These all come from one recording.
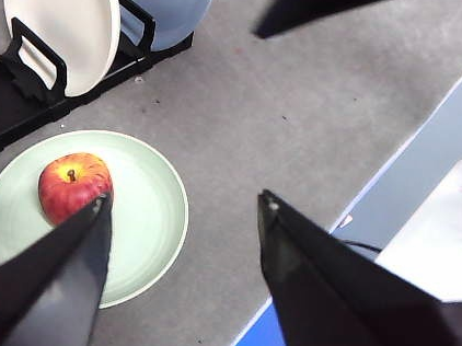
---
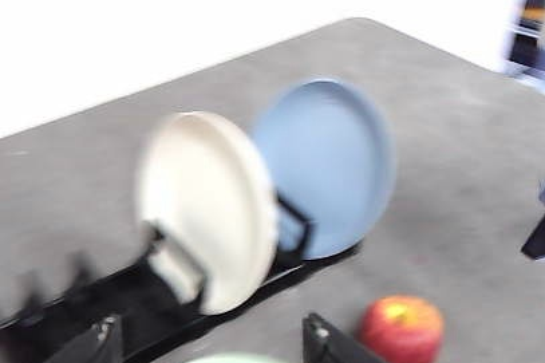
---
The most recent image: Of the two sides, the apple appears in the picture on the right.
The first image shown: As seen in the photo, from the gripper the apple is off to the left.
